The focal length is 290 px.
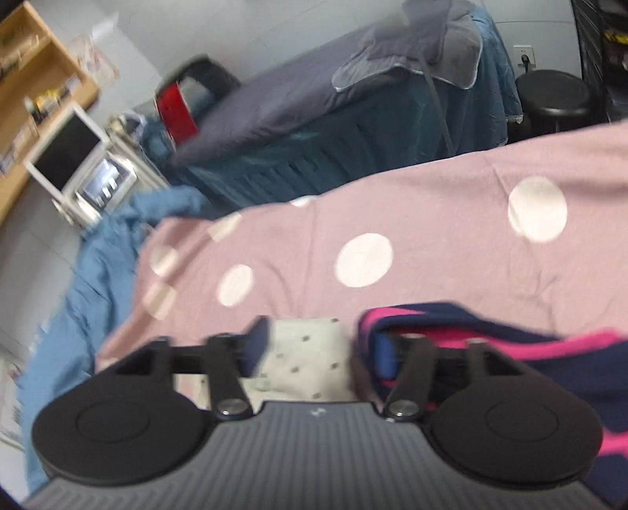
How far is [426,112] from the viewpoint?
567 mm

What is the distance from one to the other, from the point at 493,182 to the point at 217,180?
47.62 inches

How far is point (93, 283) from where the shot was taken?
51.6cm

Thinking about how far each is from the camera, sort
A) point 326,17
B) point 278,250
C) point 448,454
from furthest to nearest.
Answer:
point 326,17 → point 278,250 → point 448,454

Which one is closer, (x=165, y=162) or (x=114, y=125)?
(x=114, y=125)

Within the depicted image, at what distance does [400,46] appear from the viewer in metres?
0.496

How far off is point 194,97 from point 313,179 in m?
1.171

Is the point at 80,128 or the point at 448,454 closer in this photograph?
the point at 448,454

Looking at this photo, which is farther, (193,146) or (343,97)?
(193,146)

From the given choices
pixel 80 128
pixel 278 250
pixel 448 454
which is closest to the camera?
pixel 448 454

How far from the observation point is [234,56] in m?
1.420

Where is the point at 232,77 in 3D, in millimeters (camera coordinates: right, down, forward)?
(-513, -1074, 1499)

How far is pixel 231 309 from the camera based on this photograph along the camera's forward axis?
378 millimetres

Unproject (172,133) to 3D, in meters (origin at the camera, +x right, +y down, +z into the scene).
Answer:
(-0.788, -0.652, 1.358)

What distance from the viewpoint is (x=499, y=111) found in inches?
20.36

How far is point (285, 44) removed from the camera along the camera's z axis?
124.2 centimetres

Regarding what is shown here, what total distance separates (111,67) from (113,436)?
2.421 metres

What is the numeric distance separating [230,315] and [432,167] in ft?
1.067

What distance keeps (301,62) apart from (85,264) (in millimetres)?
1078

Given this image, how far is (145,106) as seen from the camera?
4.978 ft

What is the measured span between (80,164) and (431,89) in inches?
49.88

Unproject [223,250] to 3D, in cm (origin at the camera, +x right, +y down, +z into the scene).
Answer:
(-15.6, -0.3, 47.0)

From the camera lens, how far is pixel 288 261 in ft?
1.232
